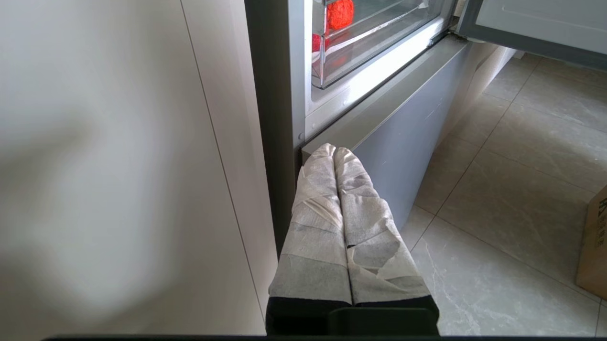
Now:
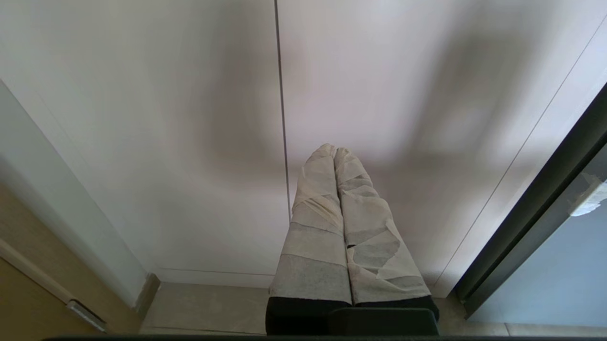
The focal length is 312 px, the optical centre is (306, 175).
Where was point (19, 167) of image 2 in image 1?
out of view
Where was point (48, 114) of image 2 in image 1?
out of view
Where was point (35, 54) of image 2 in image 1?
out of view
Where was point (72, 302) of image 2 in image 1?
out of view
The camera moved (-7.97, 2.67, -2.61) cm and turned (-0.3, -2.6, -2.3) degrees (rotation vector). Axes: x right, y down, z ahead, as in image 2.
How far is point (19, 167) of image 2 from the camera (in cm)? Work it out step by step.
In image 1: out of view, so can't triangulate
Depth by eye: about 54.4 cm
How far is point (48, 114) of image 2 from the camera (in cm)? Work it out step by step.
In image 1: out of view, so can't triangulate
Depth by eye: about 56.4 cm
